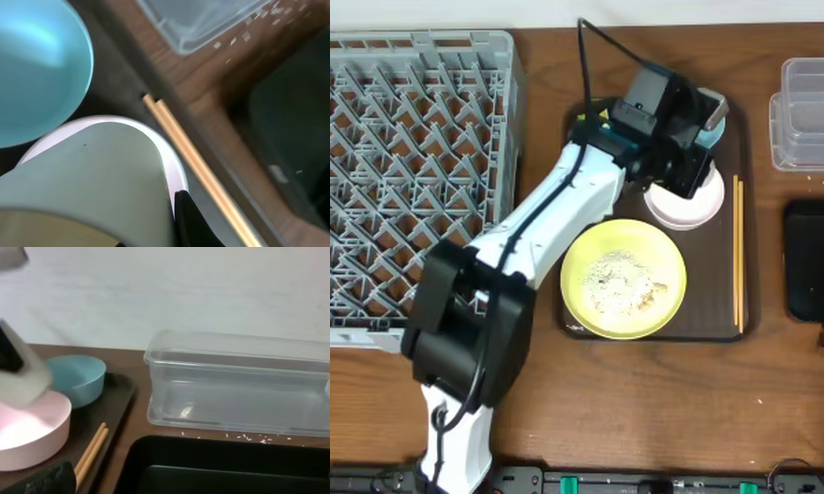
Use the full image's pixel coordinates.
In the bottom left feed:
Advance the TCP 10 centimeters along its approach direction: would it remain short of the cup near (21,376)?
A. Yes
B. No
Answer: A. Yes
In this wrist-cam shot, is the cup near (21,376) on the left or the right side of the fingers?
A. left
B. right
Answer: A. left
